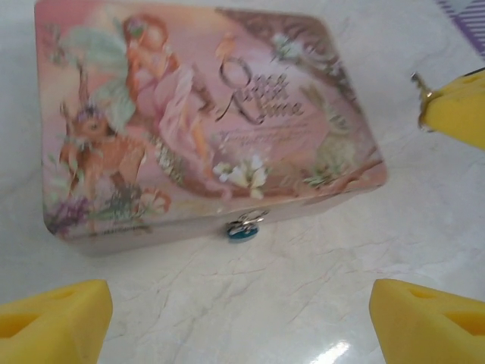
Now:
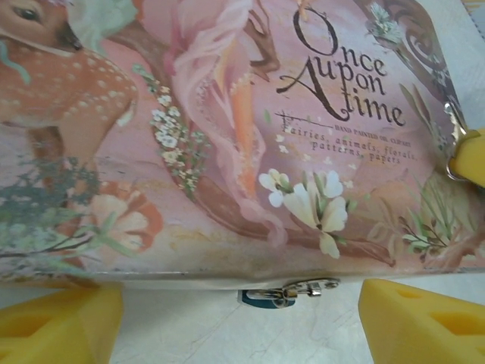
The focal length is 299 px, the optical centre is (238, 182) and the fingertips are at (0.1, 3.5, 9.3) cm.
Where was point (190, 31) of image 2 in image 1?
[163, 105]
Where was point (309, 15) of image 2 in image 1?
[229, 64]
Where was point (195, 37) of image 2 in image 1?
[166, 107]
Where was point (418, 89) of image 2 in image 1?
[314, 85]
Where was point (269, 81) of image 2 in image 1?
[210, 116]
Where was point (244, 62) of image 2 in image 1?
[194, 110]
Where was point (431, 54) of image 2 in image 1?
[325, 54]
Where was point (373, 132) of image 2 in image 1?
[280, 125]
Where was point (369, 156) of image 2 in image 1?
[278, 140]
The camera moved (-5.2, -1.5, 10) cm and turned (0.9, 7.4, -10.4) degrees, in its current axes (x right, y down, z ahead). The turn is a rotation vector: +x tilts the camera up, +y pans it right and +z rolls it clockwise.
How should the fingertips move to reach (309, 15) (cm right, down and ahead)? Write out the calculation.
Same point in image 1: (229, 64)
Lens distortion: small
Without the rotation = (229, 64) rotated by (-0.9, -7.4, 10.4) degrees = (212, 65)
Shift in x = 212 − 309 = -97 px
Pixels from centre = 212 − 238 = -26 px
Depth = (focal length × move right − pixels from centre × move ahead) ÷ shift = (299 × (-5.2) − (-26) × 10) ÷ (-97) = (-1554.8 − (-260)) ÷ (-97) = -1294.8 ÷ (-97) = 13.3 cm
Right of the camera = (x − centre x) × depth ÷ focal length = (309 − 238) × 13.3 ÷ 299 = 3.2 cm
Down from the camera = (y − centre y) × depth ÷ focal length = (15 − 182) × 13.3 ÷ 299 = -7.4 cm
From the fingertips = (right, down, depth) − fingertips = (3.2, -7.4, 13.3) − (0.1, 3.5, 9.3) = (3.1, -10.9, 4.0) cm
Is that point where the fingertips would close? no
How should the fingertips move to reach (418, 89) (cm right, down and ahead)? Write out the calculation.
Same point in image 1: (314, 85)
Lens distortion: small
Without the rotation = (314, 85) rotated by (-0.9, -7.4, 10.4) degrees = (289, 104)
Shift in x = 289 − 418 = -129 px
Pixels from centre = 289 − 238 = 51 px
Depth = (focal length × move right − pixels from centre × move ahead) ÷ shift = (299 × (-5.2) − 51 × 10) ÷ (-129) = (-1554.8 − 510) ÷ (-129) = -2064.8 ÷ (-129) = 16.0 cm
Right of the camera ≈ 9.8 cm
Down from the camera ≈ -5.1 cm
From the fingertips = (right, down, depth) − fingertips = (9.8, -5.1, 16.0) − (0.1, 3.5, 9.3) = (9.7, -8.6, 6.7) cm
Is that point where the fingertips would close? no
